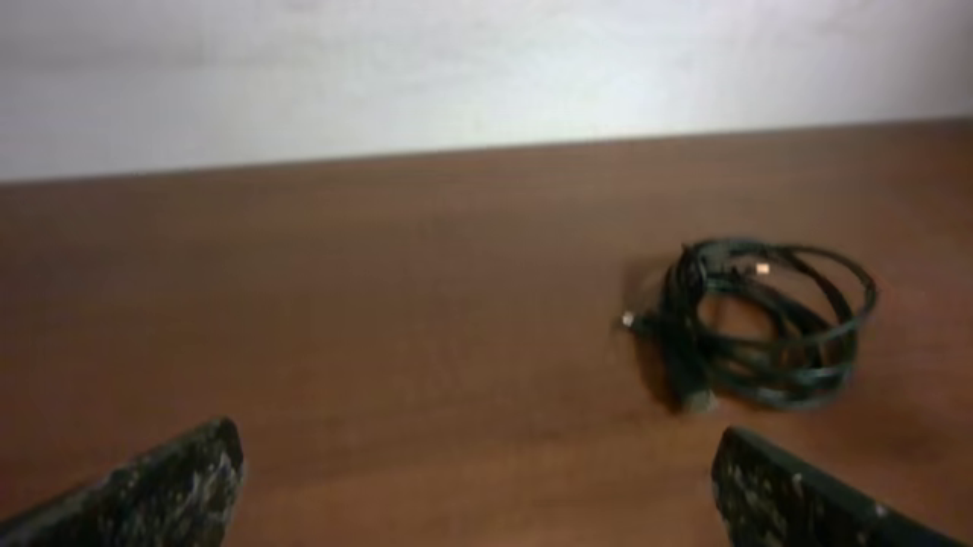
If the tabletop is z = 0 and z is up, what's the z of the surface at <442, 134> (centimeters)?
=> Its height is 2.0cm.
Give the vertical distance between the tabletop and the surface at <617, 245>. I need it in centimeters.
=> It's 0.0cm up.
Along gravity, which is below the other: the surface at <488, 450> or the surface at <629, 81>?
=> It's the surface at <488, 450>.
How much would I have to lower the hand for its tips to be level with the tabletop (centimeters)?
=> The tips are 18.9cm up.
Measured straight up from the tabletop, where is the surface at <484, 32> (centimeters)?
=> Its height is 13.9cm.
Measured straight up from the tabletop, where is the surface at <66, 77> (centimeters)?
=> Its height is 11.0cm.
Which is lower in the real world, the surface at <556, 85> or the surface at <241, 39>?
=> It's the surface at <556, 85>.
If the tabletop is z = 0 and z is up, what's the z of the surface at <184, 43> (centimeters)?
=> It's 13.9cm up.
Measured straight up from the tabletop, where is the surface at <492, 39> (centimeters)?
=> Its height is 13.1cm.
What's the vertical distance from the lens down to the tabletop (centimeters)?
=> The camera is at 27.5cm.
